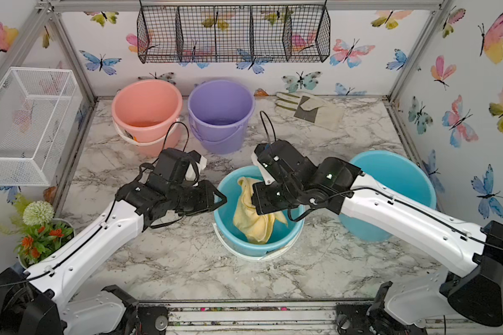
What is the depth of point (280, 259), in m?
0.85
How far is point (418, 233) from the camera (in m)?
0.45
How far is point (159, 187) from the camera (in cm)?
61.9
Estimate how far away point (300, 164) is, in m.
0.56
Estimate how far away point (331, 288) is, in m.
0.81
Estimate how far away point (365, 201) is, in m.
0.48
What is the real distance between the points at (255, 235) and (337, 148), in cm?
50.6
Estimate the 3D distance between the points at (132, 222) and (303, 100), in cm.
85.1
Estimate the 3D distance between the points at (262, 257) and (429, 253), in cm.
38.5
